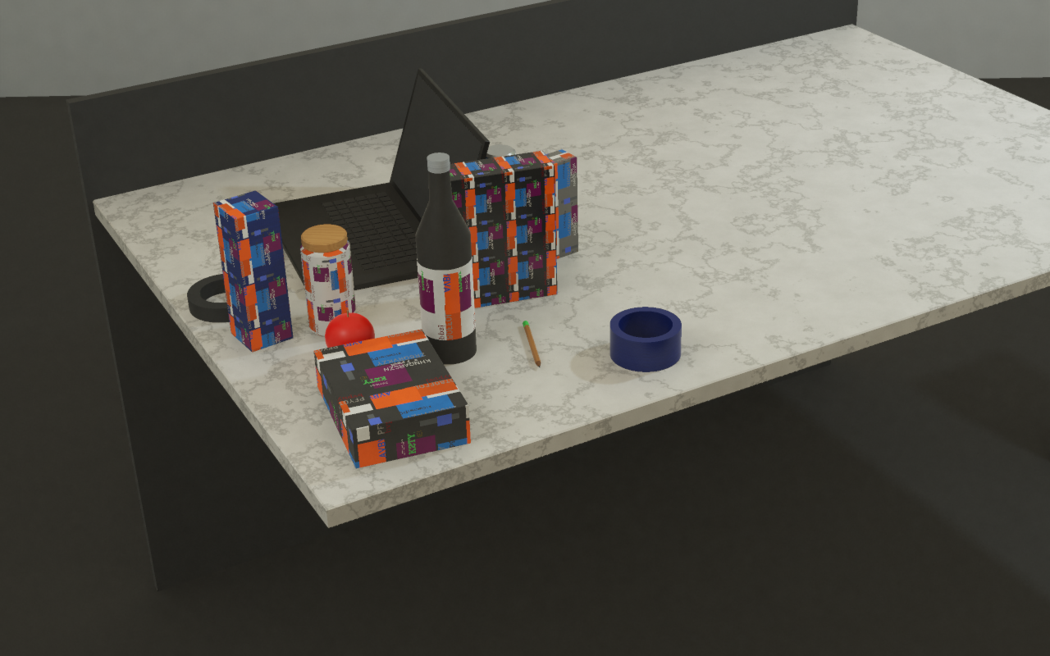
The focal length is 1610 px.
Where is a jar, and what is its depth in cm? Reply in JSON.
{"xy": [326, 275], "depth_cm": 228.3}
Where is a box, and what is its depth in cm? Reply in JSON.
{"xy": [253, 270], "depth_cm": 225.5}
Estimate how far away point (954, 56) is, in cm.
543.1
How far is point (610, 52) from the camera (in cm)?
317.3
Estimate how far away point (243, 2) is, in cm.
539.7
